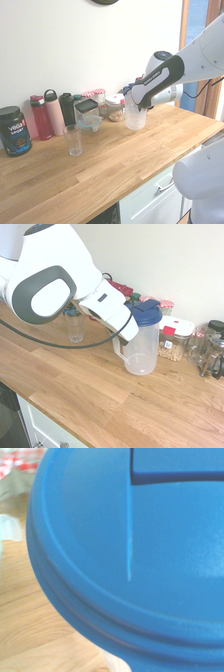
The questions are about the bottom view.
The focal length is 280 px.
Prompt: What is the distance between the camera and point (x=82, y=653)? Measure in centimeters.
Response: Somewhere near 33.1 centimeters.

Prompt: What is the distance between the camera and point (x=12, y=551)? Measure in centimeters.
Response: Maybe 41.9 centimeters.

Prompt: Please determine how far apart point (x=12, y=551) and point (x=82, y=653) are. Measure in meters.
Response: About 0.185 meters apart.

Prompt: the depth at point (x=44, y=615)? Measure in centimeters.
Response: That's 36.0 centimeters.

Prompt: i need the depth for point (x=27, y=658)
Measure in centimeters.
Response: I'd estimate 32.9 centimeters.

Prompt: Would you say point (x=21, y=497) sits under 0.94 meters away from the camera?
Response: Yes

